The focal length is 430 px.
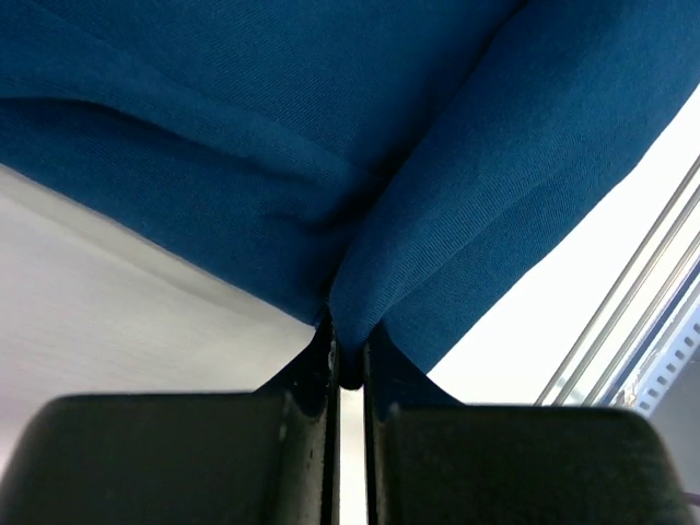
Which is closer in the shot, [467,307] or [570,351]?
[467,307]

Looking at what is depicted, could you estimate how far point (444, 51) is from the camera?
14.2 centimetres

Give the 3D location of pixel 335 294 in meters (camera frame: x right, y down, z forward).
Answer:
(-0.006, 0.009, 0.129)

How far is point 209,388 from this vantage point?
156mm

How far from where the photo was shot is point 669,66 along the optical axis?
12.7cm

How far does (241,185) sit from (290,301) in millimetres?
42

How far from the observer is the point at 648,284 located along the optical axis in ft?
0.84

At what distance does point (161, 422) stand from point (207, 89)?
107 millimetres

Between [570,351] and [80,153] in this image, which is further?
[570,351]

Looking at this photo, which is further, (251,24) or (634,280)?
(634,280)

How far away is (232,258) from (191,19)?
6.7cm

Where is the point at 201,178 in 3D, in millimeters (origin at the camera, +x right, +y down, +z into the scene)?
(-45, -25, 124)

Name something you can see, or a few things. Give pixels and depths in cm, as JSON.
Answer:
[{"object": "navy cloth", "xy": [438, 219], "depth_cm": 11.9}]

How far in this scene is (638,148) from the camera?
5.41 inches

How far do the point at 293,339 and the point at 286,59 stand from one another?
9.7 cm

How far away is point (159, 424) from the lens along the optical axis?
0.108ft

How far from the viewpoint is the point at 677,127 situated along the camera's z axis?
220 mm

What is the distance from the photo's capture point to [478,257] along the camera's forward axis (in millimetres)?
142
